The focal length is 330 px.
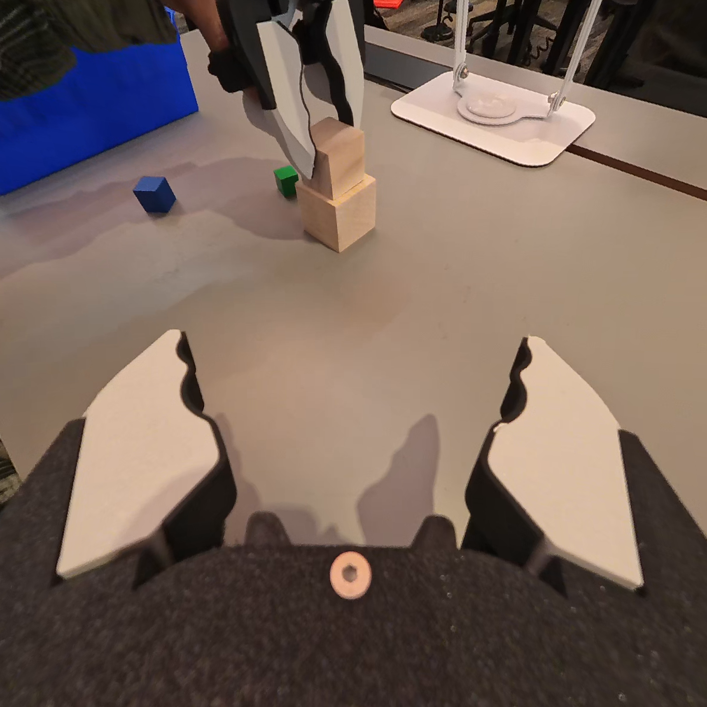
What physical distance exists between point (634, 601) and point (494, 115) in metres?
0.509

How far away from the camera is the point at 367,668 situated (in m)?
0.042

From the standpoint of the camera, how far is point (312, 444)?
0.728 feet

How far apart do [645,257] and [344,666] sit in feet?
1.265

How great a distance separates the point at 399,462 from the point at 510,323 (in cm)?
14.4

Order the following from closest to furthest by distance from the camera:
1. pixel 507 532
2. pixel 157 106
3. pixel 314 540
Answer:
pixel 507 532, pixel 314 540, pixel 157 106

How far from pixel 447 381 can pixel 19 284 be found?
1.278 feet

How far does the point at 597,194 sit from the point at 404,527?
0.378 m

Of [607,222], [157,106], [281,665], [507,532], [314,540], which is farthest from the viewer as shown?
[157,106]

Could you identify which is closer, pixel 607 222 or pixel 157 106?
pixel 607 222

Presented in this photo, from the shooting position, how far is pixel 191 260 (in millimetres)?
313

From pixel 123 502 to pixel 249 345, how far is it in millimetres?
207

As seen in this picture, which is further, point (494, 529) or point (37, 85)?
point (37, 85)

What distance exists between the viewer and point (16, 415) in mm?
239

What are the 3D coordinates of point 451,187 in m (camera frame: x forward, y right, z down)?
(0.357, 0.107, -0.181)

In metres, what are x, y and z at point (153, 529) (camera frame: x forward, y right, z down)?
(0.058, -0.035, 0.031)

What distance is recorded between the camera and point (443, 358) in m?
0.251

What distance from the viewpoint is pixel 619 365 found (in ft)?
0.794

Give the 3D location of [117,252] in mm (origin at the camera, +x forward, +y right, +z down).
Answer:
(322, -230, -99)

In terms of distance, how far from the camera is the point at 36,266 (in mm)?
316

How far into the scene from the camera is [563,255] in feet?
0.985

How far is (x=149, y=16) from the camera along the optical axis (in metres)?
0.216

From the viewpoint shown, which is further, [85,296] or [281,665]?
[85,296]
